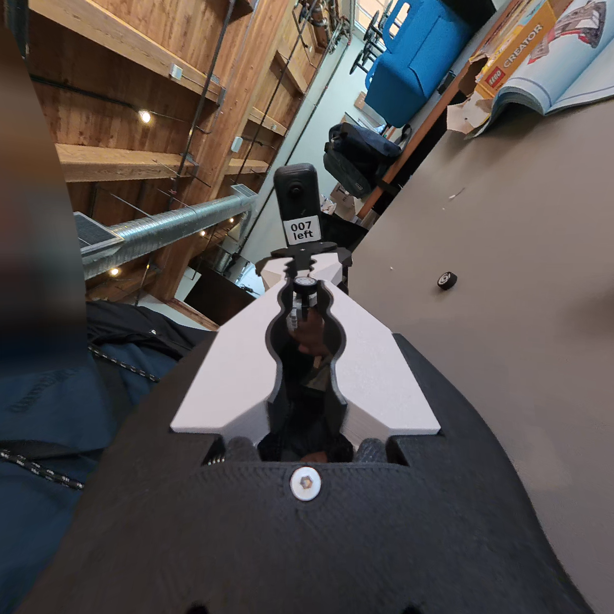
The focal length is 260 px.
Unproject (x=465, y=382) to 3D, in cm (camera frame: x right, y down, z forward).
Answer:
(9.2, 4.4, 14.9)

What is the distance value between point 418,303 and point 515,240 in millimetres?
86

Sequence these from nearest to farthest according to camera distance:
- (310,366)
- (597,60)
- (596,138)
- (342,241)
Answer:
(596,138), (597,60), (310,366), (342,241)

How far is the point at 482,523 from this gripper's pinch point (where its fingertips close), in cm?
12.4

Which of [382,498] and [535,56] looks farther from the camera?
[535,56]

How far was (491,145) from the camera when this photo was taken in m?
0.298

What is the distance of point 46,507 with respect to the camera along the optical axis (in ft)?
0.625

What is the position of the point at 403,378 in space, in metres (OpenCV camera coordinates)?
(0.029, 0.022, 0.078)

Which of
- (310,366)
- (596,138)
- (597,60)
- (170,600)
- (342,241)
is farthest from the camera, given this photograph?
(342,241)

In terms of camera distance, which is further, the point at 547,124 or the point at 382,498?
the point at 547,124

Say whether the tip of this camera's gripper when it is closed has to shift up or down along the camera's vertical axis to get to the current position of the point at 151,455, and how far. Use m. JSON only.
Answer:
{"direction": "down", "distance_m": 0.048}

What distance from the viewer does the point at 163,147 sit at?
396.7cm

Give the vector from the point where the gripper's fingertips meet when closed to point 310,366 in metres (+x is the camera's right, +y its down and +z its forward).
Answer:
(0.008, 0.107, 0.245)

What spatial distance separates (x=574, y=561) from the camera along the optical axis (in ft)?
0.258

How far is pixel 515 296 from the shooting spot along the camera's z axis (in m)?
0.152

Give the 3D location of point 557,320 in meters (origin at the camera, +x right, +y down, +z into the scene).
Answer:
(0.120, 0.007, 0.123)

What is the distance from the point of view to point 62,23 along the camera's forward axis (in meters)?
1.838

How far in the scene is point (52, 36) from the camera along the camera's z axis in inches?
81.94

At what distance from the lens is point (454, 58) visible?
1.072 metres

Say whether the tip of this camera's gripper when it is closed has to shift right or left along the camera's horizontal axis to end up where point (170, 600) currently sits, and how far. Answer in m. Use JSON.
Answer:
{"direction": "left", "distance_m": 0.018}

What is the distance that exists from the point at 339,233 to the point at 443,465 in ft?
5.107

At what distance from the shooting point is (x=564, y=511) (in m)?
0.086

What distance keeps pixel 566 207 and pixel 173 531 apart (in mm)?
234

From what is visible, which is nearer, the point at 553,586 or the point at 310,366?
the point at 553,586

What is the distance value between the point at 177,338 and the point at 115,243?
2791mm

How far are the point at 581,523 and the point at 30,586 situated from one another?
11.79 inches

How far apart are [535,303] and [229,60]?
532.8 cm
